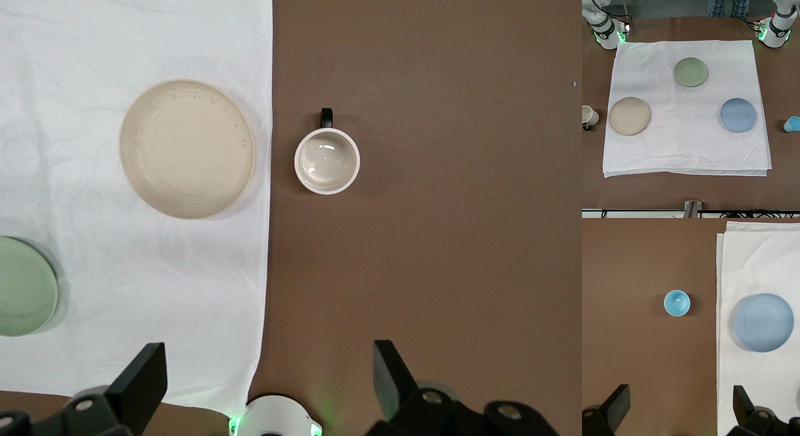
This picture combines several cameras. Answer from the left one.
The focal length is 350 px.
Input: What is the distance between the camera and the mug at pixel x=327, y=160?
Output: 585 mm
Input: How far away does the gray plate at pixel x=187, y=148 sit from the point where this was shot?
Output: 593 mm
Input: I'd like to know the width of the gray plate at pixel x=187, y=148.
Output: 231 mm
